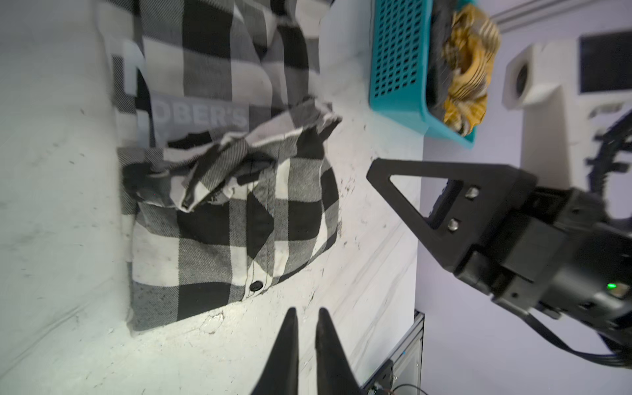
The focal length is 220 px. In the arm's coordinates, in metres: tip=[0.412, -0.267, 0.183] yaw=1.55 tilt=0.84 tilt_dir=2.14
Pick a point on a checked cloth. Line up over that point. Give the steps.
Checked cloth: pixel (224, 124)
Where the gripper would land: (207, 256)
Error right in the picture: about 0.025 m
Error up in the picture: about 0.110 m
Picture right, in the arm's axes = (cos(yaw), sin(yaw)) = (cos(1.55), sin(1.55)) = (0.021, 1.000)
Picture up, in the arm's axes = (-sin(yaw), cos(yaw)) = (-1.000, 0.021)
Move = error right * picture right + error up * picture up = 0.025 * (0.021, 1.000) + 0.110 * (-1.000, 0.021) = (-0.109, 0.027) m
Goal = tip + move = (0.412, -0.267) + (-0.109, 0.027) = (0.303, -0.240) m
Distance to move = sqrt((-0.109)^2 + 0.027^2) = 0.112 m
Lined up to begin with (within 0.02 m)? 0.112 >= 0.02, so no
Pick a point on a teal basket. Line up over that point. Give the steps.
Teal basket: pixel (402, 17)
Where the gripper would land: (207, 256)
Error right in the picture: about 0.272 m
Error up in the picture: about 0.292 m
Picture right, in the arm's axes = (cos(yaw), sin(yaw)) = (cos(1.55), sin(1.55)) = (0.021, 1.000)
Picture up, in the arm's axes = (-sin(yaw), cos(yaw)) = (-1.000, 0.021)
Move = error right * picture right + error up * picture up = 0.272 * (0.021, 1.000) + 0.292 * (-1.000, 0.021) = (-0.286, 0.278) m
Goal = tip + move = (0.412, -0.267) + (-0.286, 0.278) = (0.126, 0.011) m
Distance to move = sqrt((-0.286)^2 + 0.278^2) = 0.399 m
Lined up to begin with (within 0.02 m)? 0.399 >= 0.02, so no
